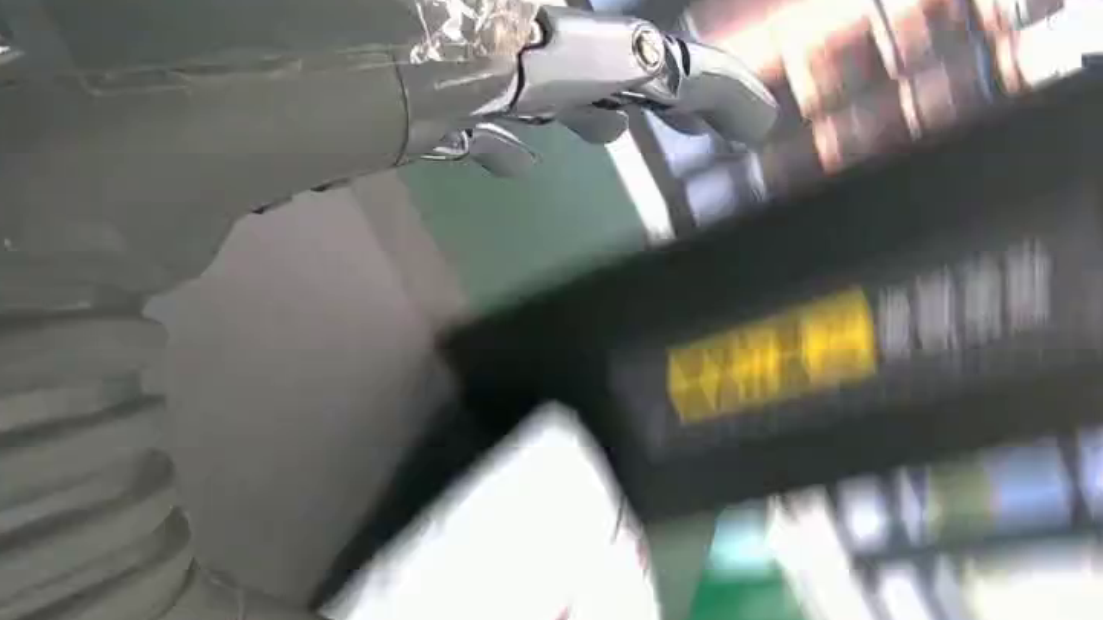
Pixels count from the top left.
Camera-to-yellow label range?
I'd estimate 9.7 inches.
How much is the width of the yellow label?
Somewhere near 1.3 inches.
Actual length of the yellow label, please.
Around 3.4 inches long.
